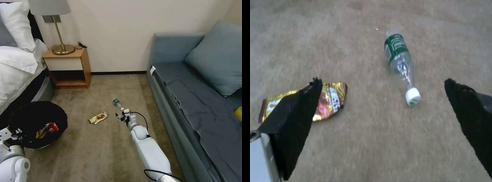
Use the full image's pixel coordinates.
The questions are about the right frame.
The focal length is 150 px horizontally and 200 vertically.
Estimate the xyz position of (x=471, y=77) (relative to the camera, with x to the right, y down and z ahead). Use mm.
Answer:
(274, -29, 407)

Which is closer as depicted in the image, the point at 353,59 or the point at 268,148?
the point at 268,148

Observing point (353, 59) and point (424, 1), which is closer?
point (353, 59)

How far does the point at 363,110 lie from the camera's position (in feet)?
1.15

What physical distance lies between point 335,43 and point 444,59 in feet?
1.12

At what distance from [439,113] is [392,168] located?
0.15 meters

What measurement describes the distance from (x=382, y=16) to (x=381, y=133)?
38.1 cm

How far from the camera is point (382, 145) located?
308 mm

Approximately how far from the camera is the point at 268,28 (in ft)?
1.75

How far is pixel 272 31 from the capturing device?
1.721 feet

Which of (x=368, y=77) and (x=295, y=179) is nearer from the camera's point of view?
(x=295, y=179)

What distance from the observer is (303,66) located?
430 millimetres

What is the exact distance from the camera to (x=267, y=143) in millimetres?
67

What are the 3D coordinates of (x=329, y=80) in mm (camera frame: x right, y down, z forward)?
(-110, -20, 403)

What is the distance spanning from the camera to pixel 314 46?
48.2 centimetres

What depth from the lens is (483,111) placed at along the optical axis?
0.279 ft

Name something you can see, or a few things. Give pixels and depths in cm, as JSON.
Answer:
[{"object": "bottle", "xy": [399, 60], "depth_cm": 36.6}]

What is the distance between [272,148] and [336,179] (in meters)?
0.23
